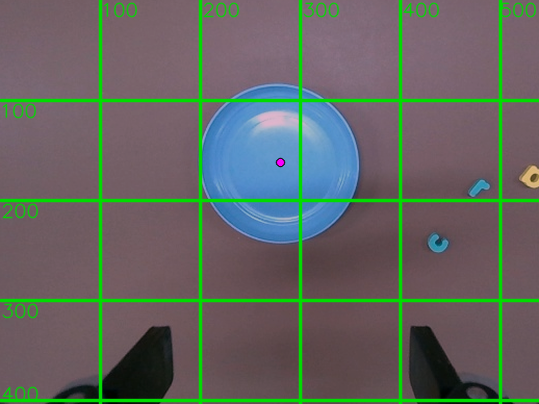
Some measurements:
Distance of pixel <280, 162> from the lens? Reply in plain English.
Somewhere near 20 inches.

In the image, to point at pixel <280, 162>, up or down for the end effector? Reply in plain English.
Go up to aim at pixel <280, 162>.

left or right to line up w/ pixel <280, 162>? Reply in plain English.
From what I can see, left.

